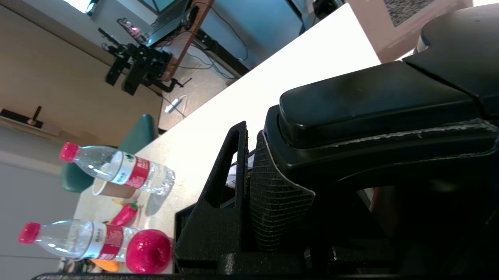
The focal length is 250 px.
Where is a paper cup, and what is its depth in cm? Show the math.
Pixel: (104, 188)
Edge pixels: (93, 186), (132, 196)
Size in pixels = √((132 - 93)² + (196 - 186)²) = 40 px
Actual size ≈ 10.0 cm
Distance from the camera = focal length · actual size / size in pixels = 250 · 10.0 / 40 = 62.5 cm
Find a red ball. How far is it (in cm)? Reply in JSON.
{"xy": [149, 245], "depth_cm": 42.7}
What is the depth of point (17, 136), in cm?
187.0
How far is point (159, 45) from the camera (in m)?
1.121
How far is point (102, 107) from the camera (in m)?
2.379
